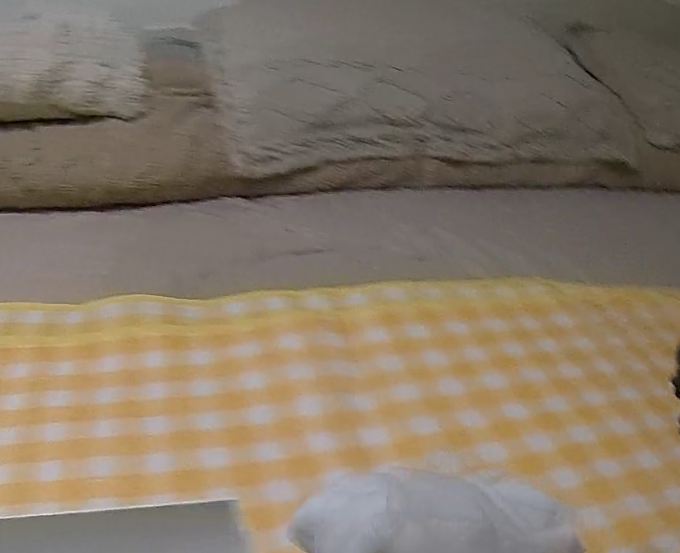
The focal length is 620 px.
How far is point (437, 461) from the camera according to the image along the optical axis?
411mm

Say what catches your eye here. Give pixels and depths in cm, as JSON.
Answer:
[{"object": "white box", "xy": [10, 537], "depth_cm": 27.6}]

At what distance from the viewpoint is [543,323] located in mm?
587

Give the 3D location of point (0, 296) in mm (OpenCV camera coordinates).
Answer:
(-351, -1, 569)

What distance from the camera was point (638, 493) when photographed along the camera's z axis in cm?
38.2

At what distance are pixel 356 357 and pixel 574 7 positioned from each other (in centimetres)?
114.2

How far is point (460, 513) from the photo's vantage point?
0.129 meters

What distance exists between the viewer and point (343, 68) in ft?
3.006

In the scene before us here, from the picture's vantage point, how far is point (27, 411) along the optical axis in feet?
1.386

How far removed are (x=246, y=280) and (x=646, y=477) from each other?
42.2cm

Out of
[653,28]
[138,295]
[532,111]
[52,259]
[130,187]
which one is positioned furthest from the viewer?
[653,28]

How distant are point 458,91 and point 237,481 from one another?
0.759m

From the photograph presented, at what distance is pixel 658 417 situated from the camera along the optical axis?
0.464 m

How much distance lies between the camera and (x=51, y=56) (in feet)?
2.512

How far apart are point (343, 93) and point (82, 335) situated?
1.764ft

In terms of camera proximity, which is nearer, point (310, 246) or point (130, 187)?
point (310, 246)

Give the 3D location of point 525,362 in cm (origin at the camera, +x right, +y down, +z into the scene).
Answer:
(16.4, 7.3, 52.3)

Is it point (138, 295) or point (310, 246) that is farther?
point (310, 246)
